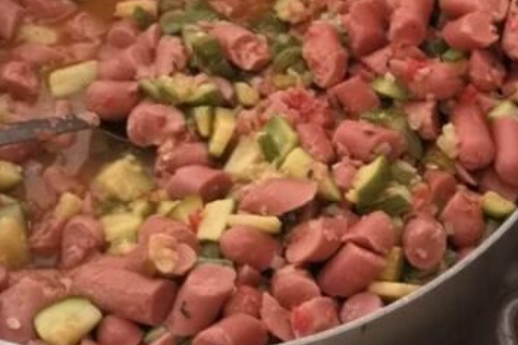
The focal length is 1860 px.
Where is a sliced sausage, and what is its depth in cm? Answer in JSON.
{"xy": [123, 291], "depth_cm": 96.8}
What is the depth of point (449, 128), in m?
1.079
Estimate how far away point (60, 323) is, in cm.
96.5
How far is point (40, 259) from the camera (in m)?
1.027
